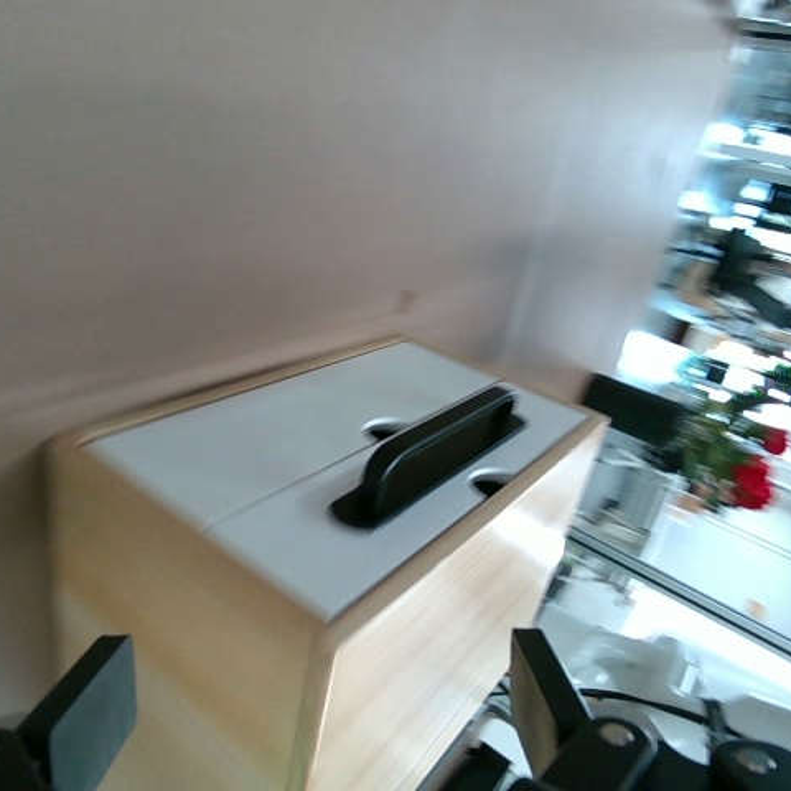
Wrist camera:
**Question:** Forward gap along the approach axis between gripper tips and the handle?
**Answer:** Only counting the approach direction, the handle is forward of the fingertip plane by 20.3 centimetres.

**Question:** sideways + vertical offset from gripper axis to the handle
**Answer:** Relative to where the gripper currently aims, the handle lies 4.3 centimetres right and 1.5 centimetres up.

